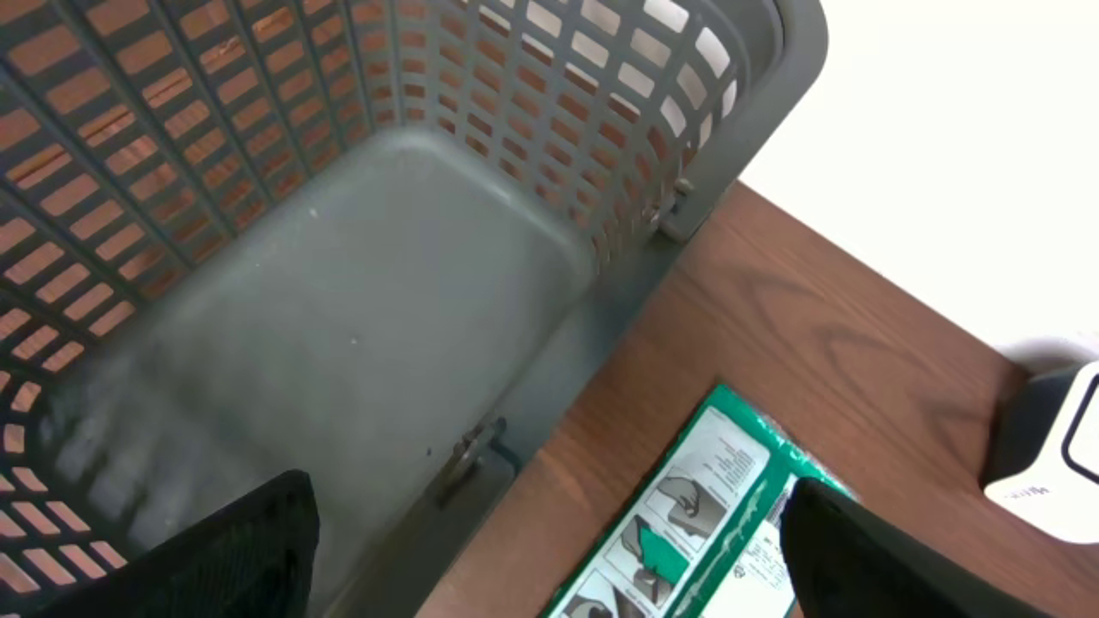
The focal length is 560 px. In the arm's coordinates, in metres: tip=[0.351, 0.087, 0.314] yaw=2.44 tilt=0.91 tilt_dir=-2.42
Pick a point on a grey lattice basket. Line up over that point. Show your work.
Grey lattice basket: pixel (184, 103)
Going straight down, the gripper lands at: (465, 557)
Error right in the image ≈ -0.184 m
Error up in the image ≈ 0.230 m
Image right, in the arm's axes = (cos(yaw), sin(yaw)) = (cos(2.44), sin(2.44)) = (-0.764, 0.645)
Image up, in the arm's axes = (-sin(yaw), cos(yaw)) = (-0.645, -0.764)
Move = error right × image right + error up × image up = -0.184 × (-0.764, 0.645) + 0.230 × (-0.645, -0.764) = (-0.008, -0.294) m
Goal = tip + move = (0.351, 0.087) + (-0.008, -0.294) = (0.343, -0.207) m
Length of the move = √((-0.008)² + (-0.294)²) = 0.294 m
Lined up to begin with (within 0.02 m)? 0.294 ≥ 0.02, so no
